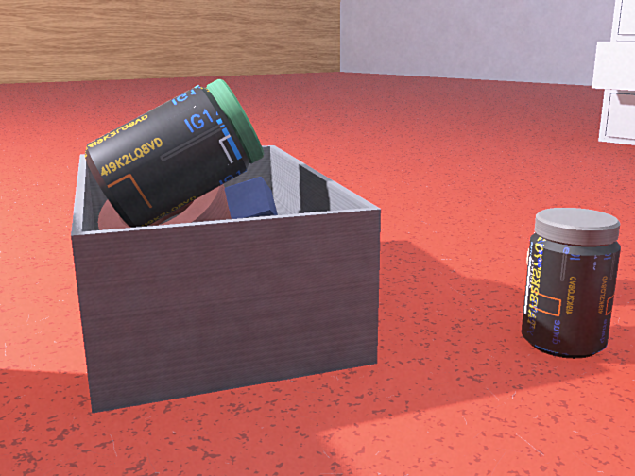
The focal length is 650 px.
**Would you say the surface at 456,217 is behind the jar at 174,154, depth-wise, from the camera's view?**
Yes

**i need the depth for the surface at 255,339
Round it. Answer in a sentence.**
Seen from the camera, the surface at 255,339 lies at a depth of 45 centimetres.

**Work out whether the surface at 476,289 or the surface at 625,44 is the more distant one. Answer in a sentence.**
Ranking the surface at 476,289 and the surface at 625,44 by depth, the farther comes out as the surface at 625,44.

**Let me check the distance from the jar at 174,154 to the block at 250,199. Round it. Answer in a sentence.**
The jar at 174,154 and the block at 250,199 sit about 9 centimetres from each other.

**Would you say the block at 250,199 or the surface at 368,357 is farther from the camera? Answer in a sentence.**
Between the block at 250,199 and the surface at 368,357, the more distant from the lens is the block at 250,199.

